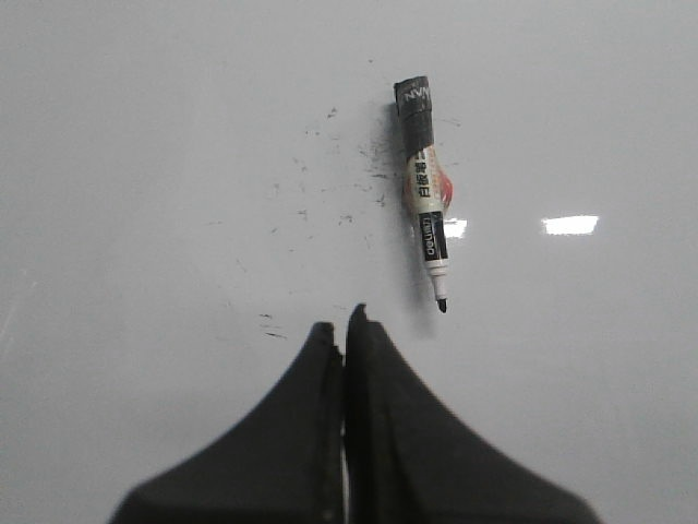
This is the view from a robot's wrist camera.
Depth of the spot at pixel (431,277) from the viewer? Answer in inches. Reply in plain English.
Maybe 12.8 inches.
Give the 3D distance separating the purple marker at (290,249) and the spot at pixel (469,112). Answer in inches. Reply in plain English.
I can't see the purple marker here.
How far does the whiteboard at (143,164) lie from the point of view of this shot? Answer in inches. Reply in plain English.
Somewhere near 13.7 inches.
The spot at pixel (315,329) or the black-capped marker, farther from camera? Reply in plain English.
The black-capped marker, by depth.
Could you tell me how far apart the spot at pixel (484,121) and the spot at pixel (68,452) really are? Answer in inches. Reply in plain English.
Around 13.4 inches.
